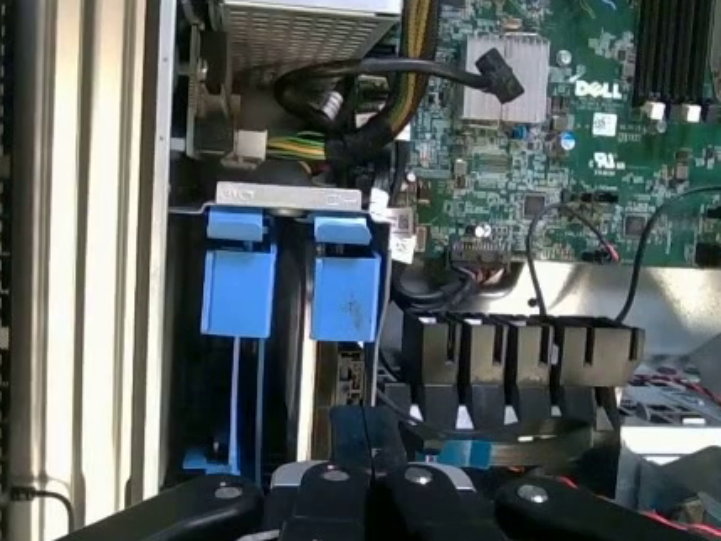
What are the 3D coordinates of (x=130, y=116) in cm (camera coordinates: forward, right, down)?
(33.4, -12.0, -8.0)

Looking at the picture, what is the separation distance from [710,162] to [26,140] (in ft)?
1.213

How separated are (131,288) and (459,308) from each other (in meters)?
0.175

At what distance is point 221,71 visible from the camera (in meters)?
0.221

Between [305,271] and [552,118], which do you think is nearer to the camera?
[305,271]

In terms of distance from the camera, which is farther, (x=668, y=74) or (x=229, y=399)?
(x=668, y=74)

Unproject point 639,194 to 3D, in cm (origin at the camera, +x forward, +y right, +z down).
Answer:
(37.3, 15.3, -4.2)

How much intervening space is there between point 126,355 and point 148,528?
270 mm

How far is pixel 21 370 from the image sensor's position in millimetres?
335

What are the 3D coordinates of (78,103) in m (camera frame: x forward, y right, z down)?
(0.329, -0.146, -0.087)

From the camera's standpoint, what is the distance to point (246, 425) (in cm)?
24.2

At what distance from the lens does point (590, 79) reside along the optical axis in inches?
14.13

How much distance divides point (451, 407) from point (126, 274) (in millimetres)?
180

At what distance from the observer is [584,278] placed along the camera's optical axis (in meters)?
0.384

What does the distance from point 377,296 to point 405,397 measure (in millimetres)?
84

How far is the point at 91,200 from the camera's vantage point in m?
0.335

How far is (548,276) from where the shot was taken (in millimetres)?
380

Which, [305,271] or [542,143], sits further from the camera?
[542,143]

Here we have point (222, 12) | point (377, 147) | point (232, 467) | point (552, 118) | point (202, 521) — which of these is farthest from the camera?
point (552, 118)

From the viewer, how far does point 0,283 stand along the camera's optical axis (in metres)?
0.312

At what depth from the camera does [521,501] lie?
0.106 metres

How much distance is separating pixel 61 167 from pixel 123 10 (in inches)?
3.44

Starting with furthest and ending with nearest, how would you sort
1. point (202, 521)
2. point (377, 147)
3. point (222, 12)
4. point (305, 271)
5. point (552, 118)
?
point (552, 118)
point (377, 147)
point (305, 271)
point (222, 12)
point (202, 521)
